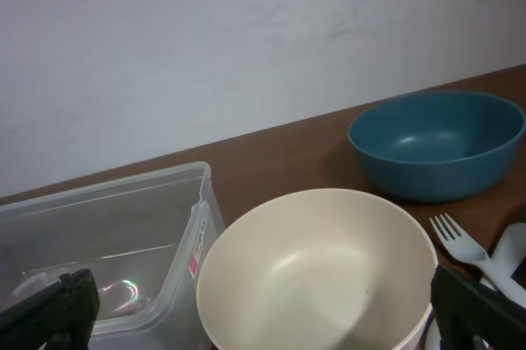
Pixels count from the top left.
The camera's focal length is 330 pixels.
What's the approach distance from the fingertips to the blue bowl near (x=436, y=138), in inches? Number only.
13.1

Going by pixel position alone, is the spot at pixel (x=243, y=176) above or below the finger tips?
above

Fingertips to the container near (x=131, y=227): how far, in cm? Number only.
33.7

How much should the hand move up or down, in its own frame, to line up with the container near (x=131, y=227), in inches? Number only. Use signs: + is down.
+6.3

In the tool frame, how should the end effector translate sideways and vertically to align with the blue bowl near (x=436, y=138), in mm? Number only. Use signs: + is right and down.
+231, +73

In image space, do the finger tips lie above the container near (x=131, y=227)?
no

